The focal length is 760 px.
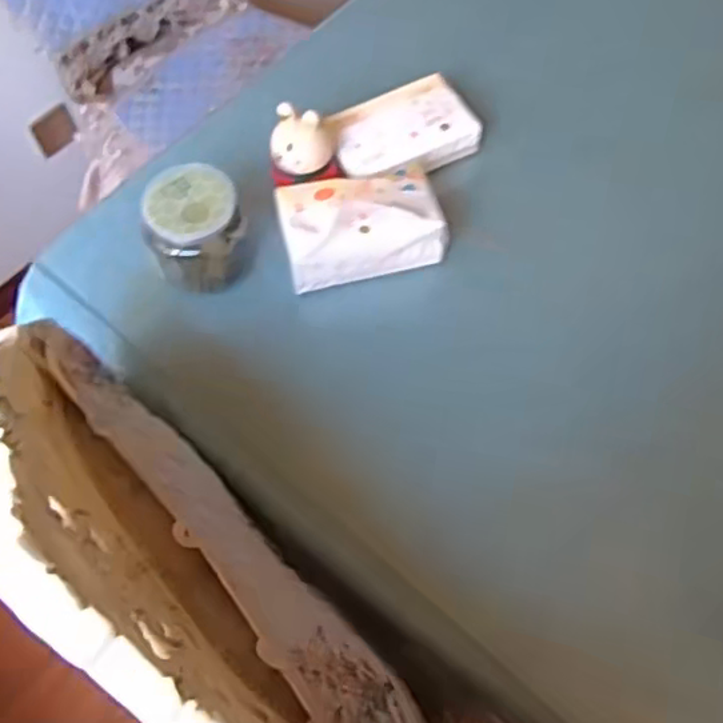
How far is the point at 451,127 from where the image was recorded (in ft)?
2.748

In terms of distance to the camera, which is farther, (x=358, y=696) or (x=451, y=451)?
(x=451, y=451)

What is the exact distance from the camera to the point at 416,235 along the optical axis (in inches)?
29.66

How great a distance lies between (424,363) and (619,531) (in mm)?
297

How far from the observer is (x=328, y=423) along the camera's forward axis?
936 millimetres

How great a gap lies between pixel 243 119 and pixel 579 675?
2.469 feet

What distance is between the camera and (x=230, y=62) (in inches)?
54.30

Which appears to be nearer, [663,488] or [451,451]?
[663,488]

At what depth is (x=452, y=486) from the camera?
94.2 cm

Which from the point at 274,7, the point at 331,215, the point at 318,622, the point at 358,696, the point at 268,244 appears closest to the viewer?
the point at 358,696

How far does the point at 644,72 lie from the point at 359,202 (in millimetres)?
358

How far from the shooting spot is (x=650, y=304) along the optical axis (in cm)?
85.3

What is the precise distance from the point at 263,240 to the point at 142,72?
2.467ft

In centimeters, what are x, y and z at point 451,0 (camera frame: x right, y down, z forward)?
(10.8, -43.3, 91.5)

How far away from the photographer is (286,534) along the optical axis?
692 mm

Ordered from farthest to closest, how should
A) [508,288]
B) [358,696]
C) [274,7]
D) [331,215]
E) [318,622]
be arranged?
[274,7]
[508,288]
[331,215]
[318,622]
[358,696]

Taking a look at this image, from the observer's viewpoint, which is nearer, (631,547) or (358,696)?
(358,696)

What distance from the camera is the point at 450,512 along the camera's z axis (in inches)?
37.00

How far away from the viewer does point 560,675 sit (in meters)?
0.864

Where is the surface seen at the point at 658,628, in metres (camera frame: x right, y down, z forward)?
(0.321, 0.289, 0.824)

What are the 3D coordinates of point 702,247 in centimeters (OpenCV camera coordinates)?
(36.6, -12.2, 81.8)

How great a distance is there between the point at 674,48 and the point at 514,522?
0.559 metres

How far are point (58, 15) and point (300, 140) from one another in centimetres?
73.0
